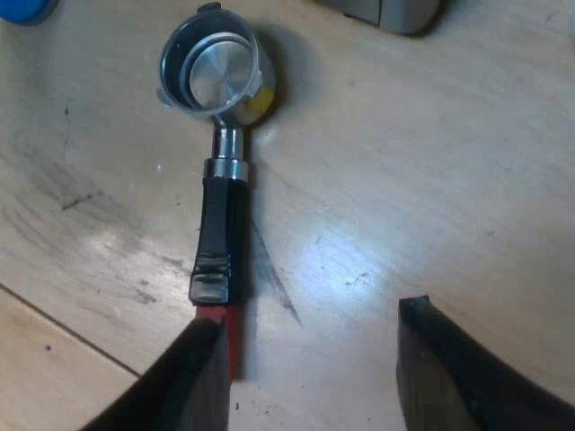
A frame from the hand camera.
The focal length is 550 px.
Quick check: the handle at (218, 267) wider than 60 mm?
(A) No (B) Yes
A

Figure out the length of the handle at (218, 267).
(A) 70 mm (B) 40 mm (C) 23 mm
A

